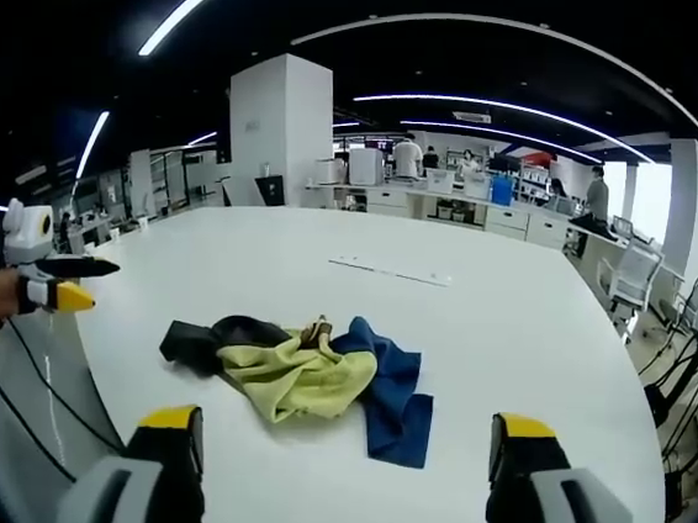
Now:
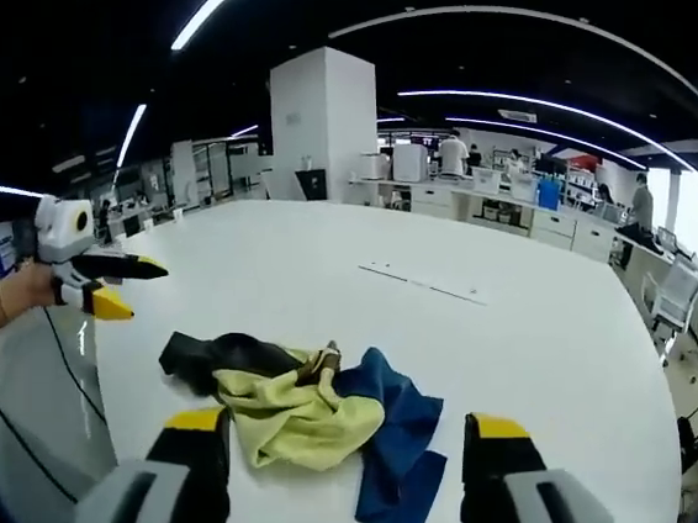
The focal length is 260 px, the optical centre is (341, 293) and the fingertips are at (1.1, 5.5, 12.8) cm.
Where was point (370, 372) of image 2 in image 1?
[359, 334]
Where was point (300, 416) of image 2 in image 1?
[310, 369]
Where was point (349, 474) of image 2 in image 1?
[353, 418]
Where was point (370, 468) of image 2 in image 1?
[372, 410]
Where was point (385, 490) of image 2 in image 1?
[389, 425]
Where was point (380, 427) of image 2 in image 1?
[374, 376]
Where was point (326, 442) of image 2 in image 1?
[334, 389]
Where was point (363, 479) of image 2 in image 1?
[367, 420]
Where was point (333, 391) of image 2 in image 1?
[332, 350]
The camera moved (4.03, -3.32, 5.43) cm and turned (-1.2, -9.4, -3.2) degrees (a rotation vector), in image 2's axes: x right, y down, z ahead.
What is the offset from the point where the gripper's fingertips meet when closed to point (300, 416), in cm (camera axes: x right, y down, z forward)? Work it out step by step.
In image 1: (310, 369)
Lens distortion: too large to triangulate
Estimated depth ≈ 19.8 cm
Right of the camera ≈ -3.5 cm
Down from the camera ≈ 10.3 cm
From the fingertips = (right, down, depth) - fingertips = (-3.5, 10.3, 19.8) - (1.1, 5.5, 12.8) = (-4.6, 4.8, 7.0) cm
Between the fingers? no
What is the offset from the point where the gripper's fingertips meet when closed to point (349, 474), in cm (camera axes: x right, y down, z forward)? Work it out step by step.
In image 1: (353, 418)
Lens distortion: too large to triangulate
Estimated depth ≈ 19.4 cm
Right of the camera ≈ 0.7 cm
Down from the camera ≈ 16.4 cm
From the fingertips = (right, down, depth) - fingertips = (0.7, 16.4, 19.4) - (1.1, 5.5, 12.8) = (-0.4, 10.9, 6.6) cm
Between the fingers? no
